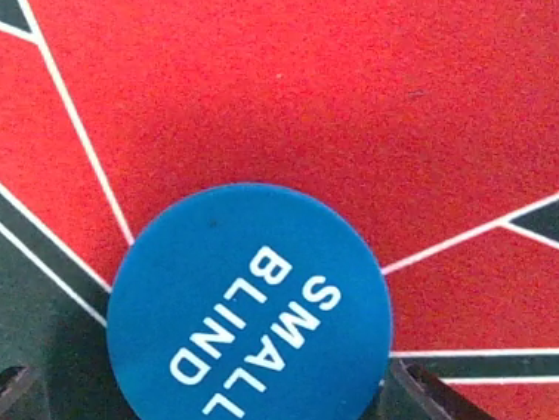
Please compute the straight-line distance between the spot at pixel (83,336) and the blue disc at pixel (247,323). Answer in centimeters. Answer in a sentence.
The estimated distance from the blue disc at pixel (247,323) to the spot at pixel (83,336) is 2.9 cm.

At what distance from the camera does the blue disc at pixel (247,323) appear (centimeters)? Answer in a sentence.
The camera's distance to the blue disc at pixel (247,323) comes out to 9.7 cm.

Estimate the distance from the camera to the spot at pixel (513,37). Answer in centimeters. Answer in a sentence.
The photo places the spot at pixel (513,37) at a depth of 10.2 cm.

